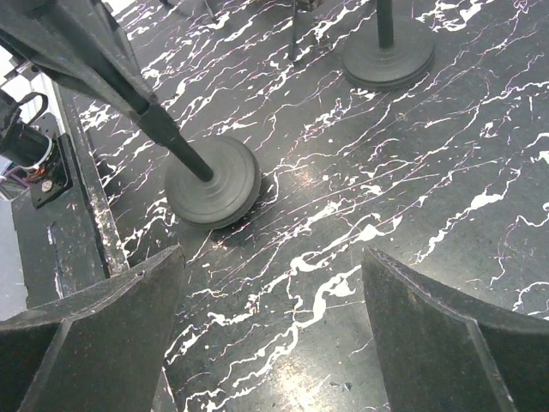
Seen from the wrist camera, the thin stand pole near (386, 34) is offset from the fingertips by one hundred twenty-eight millimetres to the right.
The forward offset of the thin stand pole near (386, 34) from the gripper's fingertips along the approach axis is three hundred eighteen millimetres.
